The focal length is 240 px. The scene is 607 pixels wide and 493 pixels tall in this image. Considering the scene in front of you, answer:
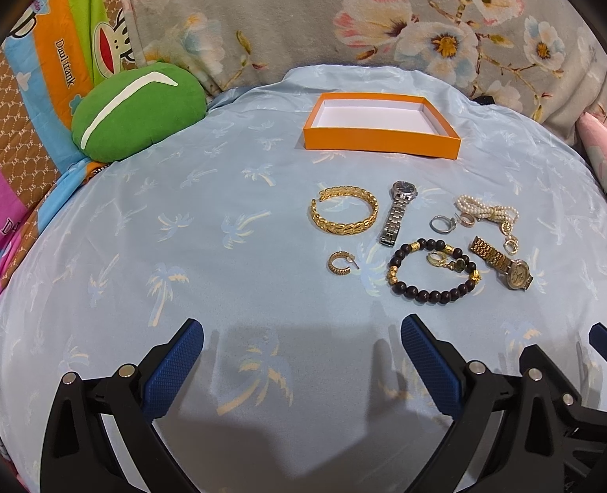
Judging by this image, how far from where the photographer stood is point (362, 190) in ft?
0.692

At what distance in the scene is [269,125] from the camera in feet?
1.243

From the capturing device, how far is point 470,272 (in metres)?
0.145

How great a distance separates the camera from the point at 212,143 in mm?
354

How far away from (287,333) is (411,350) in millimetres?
69

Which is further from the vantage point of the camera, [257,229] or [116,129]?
[116,129]

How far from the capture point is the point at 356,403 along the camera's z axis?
10.1cm

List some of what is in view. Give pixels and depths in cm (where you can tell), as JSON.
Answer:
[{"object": "small gold hoop earring", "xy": [340, 263]}, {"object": "open orange box", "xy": [379, 143], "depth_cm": 26.8}, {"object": "green plush cushion", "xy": [136, 110], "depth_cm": 37.4}, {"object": "pale blue sheet", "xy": [222, 212], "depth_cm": 21.7}, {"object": "dark bead bracelet", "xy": [433, 272]}, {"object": "gold leaf-pattern cuff", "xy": [345, 212], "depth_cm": 20.2}]

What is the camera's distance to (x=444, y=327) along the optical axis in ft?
0.403

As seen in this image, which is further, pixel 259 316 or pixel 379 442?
pixel 259 316

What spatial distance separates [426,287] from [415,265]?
0.76 inches

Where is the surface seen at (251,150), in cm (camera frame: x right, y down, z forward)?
(-7.1, -13.2, 31.1)

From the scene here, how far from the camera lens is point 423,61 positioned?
0.391 m

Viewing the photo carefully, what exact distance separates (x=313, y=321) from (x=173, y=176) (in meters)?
0.276

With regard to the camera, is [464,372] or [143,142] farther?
[143,142]

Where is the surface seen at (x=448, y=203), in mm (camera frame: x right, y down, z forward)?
(141, -42, 202)

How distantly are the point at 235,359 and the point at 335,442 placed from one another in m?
0.071

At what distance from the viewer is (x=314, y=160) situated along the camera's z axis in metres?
0.273
